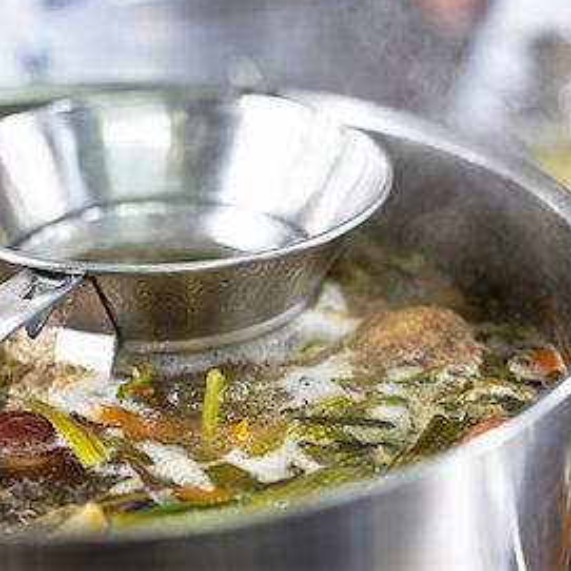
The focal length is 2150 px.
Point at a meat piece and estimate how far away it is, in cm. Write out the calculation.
Location: (416, 338)
Opposite edges: (352, 338), (473, 338)
Size in pixels = 473 - 352 = 121 px
Real size ≈ 5.4 cm
Distance = focal length · real size / size in pixels = 2150 · 5.4 / 121 = 96.0 cm
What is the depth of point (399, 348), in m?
0.95
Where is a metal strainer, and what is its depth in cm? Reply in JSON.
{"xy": [116, 239], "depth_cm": 102.3}
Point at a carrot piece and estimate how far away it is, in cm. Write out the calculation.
Location: (146, 424)
Opposite edges: (91, 409), (199, 435)
Size in pixels = √((199 - 91)² + (435 - 409)²) = 111 px
Real size ≈ 4.6 cm
Distance = focal length · real size / size in pixels = 2150 · 4.6 / 111 = 89.1 cm
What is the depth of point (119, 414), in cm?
90.4
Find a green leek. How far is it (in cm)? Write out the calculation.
Location: (72, 435)
Opposite edges: (30, 399), (102, 460)
Size in pixels = √((102 - 30)² + (460 - 399)²) = 94 px
Real size ≈ 3.8 cm
Distance = focal length · real size / size in pixels = 2150 · 3.8 / 94 = 86.9 cm
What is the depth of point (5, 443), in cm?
87.6
